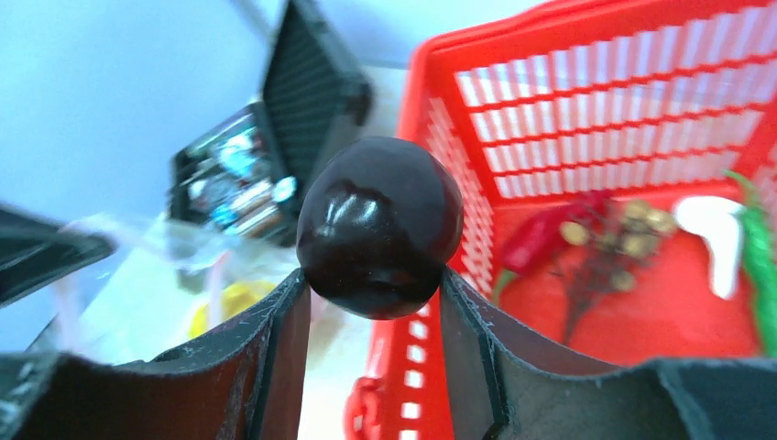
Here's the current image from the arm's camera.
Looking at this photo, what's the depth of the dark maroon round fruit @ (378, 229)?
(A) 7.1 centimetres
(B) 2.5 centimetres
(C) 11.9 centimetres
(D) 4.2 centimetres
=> C
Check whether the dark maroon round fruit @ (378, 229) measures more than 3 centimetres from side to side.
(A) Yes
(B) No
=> A
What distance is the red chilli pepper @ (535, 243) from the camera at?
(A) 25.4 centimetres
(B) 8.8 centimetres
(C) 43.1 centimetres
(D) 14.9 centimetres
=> C
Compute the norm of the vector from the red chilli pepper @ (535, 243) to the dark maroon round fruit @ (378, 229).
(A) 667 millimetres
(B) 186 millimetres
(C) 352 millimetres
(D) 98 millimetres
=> C
